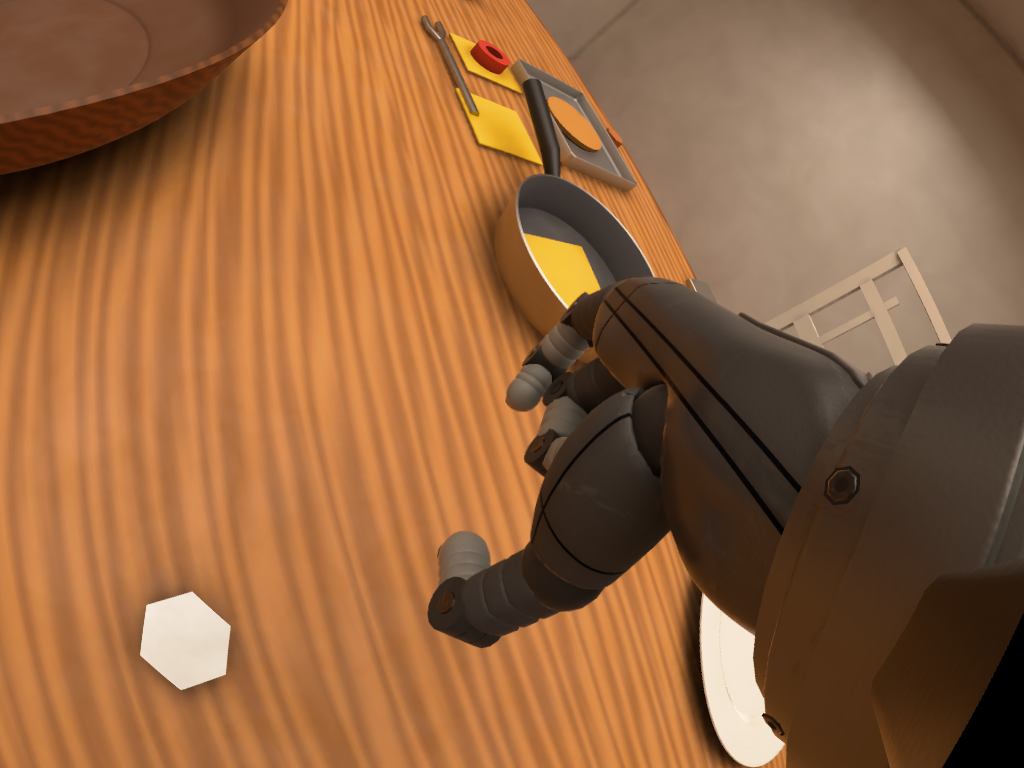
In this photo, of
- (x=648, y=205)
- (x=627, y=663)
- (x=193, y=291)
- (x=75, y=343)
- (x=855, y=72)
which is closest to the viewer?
(x=75, y=343)

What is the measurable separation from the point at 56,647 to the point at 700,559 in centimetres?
24.2

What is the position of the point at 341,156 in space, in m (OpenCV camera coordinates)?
(-0.135, -0.180, 0.344)

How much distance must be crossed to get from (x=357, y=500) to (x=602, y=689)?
217mm

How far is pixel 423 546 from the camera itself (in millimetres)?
264

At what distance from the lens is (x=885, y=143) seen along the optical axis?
2.098 meters

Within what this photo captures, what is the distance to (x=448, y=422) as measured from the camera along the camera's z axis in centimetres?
31.2

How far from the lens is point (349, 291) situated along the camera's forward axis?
0.990 feet

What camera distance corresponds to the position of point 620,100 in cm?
342.3

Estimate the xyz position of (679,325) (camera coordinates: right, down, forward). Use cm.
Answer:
(3.0, -1.0, 8.3)

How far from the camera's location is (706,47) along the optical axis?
2830 mm

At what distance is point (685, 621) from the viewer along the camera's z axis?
384mm

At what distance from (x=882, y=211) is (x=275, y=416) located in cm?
319.6

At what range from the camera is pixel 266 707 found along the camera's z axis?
172 millimetres

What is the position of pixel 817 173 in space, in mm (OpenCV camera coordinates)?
(1901, -1310, 2456)

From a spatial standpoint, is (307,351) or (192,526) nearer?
(192,526)

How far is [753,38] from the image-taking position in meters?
2.563

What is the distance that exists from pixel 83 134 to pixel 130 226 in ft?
0.226

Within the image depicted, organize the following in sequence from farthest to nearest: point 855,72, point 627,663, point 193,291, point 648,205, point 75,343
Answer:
point 855,72 → point 648,205 → point 627,663 → point 193,291 → point 75,343

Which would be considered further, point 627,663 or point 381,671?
point 627,663

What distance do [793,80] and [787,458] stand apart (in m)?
3.614

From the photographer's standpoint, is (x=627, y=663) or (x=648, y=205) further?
(x=648, y=205)

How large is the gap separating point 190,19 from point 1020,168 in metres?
3.474
